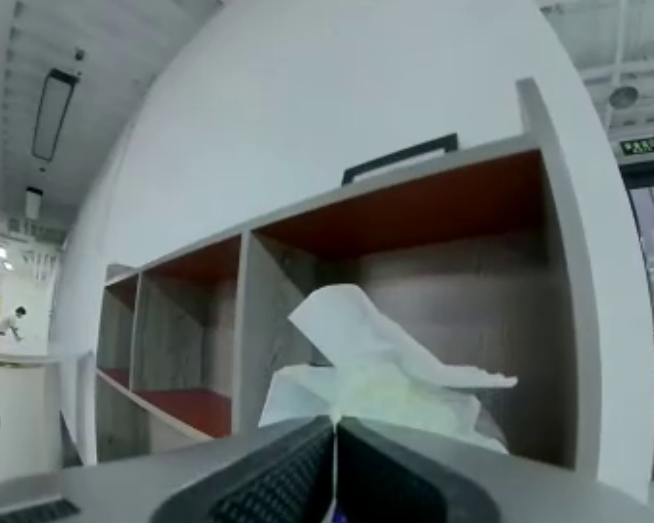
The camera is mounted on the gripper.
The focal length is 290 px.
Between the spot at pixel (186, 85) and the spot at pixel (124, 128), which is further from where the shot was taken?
spot at pixel (124, 128)
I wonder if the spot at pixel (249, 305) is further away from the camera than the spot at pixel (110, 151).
no
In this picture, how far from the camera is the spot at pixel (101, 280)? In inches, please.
49.2
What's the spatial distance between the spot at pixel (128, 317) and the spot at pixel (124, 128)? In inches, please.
85.9
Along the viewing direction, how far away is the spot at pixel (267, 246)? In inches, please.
11.5
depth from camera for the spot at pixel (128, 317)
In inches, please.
26.5
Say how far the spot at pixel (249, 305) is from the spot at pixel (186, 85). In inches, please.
49.3
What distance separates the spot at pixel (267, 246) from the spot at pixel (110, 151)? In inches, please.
112.9
